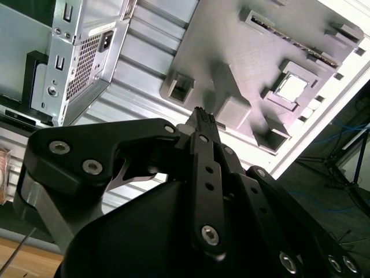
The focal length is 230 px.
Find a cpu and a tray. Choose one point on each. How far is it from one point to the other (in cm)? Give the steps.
Cpu: at (292, 87), depth ~ 33.1 cm
Tray: at (214, 47), depth ~ 31.9 cm
Difference across the image ~ 12.7 cm
Depth difference = 33.1 - 31.9 = 1.2 cm
Straight-line distance = sqrt(difference across the image**2 + depth difference**2) = sqrt(12.7**2 + 1.2**2) = 12.8 cm
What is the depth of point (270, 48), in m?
0.32
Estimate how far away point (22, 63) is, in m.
0.19
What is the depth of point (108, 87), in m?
0.36
